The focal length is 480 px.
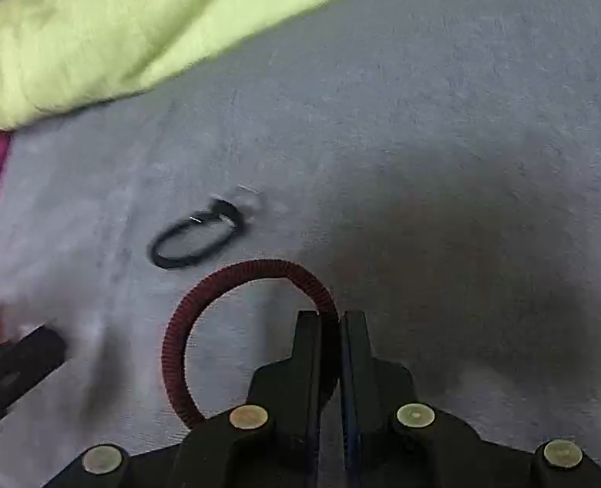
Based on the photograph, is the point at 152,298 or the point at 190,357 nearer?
the point at 190,357

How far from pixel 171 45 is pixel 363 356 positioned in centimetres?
32.9

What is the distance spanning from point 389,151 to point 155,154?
185 mm

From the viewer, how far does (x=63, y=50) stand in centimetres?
35.2

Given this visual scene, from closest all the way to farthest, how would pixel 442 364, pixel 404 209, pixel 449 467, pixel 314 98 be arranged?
pixel 449 467 → pixel 442 364 → pixel 404 209 → pixel 314 98

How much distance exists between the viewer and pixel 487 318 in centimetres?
13.1

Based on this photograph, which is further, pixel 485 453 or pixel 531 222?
pixel 531 222

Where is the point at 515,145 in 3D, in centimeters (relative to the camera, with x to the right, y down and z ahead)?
(7.5, -3.4, 15.2)

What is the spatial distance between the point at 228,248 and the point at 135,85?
0.245m

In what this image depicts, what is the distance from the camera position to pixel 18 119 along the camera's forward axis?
1.406ft

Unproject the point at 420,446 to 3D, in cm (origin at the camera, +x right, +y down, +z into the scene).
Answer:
(1.9, 3.3, 7.0)

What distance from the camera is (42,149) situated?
1.594ft

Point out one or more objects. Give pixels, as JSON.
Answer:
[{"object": "dark red ring-shaped band", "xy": [204, 312]}, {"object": "black band", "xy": [196, 235]}]

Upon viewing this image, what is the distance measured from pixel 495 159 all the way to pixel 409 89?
0.060 metres

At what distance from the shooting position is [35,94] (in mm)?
390

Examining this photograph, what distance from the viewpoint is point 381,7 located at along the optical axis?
0.239m

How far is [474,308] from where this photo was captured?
0.444 feet

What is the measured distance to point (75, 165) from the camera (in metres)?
0.397
